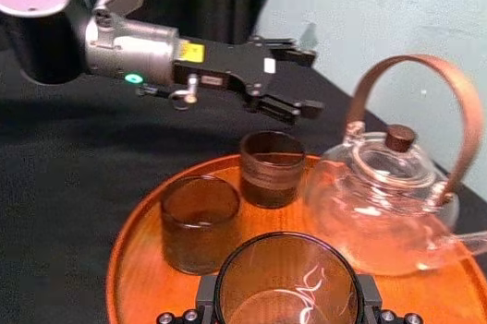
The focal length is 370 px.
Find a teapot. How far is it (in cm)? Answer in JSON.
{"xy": [379, 200], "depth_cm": 31.2}
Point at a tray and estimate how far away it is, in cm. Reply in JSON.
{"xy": [453, 299], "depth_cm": 32.6}
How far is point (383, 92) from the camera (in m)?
0.62
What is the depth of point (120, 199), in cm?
38.0
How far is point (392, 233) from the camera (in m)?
0.31
